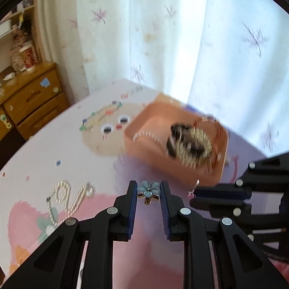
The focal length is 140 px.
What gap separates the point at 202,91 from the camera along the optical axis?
0.300 metres

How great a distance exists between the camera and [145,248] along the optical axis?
156 mm

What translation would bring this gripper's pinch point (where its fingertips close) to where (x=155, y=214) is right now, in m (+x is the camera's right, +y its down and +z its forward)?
(0.015, 0.068, 0.061)

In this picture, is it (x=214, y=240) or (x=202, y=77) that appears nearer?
(x=214, y=240)

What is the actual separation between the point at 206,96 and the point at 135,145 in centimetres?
22.4

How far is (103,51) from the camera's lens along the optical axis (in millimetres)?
367

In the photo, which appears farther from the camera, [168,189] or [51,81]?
[51,81]

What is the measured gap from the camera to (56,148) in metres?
0.260

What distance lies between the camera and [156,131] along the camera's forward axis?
292 mm

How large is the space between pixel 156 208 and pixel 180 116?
7.58 inches

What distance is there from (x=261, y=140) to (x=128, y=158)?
13.33 inches

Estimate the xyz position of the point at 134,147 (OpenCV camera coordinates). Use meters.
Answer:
(-0.016, 0.005, 0.227)

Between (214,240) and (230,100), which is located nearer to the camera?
(214,240)

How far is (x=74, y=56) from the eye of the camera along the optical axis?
1.309ft

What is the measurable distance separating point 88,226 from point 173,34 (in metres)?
0.398

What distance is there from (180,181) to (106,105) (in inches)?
10.46

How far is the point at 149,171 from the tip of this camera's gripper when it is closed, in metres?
0.108

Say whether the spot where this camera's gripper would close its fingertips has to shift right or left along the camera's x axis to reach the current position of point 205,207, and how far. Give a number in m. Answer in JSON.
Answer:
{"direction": "right", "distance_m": 0.055}

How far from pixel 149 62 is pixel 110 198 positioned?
1.152 ft

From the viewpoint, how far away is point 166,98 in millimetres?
378

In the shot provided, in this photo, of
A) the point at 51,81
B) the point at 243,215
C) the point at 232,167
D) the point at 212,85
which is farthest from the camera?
the point at 51,81

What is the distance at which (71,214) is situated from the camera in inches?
7.10

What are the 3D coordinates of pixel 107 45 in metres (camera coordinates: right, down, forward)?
(-0.125, -0.330, 0.357)

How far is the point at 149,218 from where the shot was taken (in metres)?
0.186

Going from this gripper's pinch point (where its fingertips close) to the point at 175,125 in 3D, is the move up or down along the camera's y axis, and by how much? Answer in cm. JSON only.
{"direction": "up", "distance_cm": 7.9}

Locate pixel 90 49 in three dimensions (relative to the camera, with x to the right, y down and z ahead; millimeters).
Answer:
(-173, -307, 339)

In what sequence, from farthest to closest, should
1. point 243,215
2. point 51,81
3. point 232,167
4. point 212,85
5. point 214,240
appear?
1. point 51,81
2. point 212,85
3. point 232,167
4. point 243,215
5. point 214,240
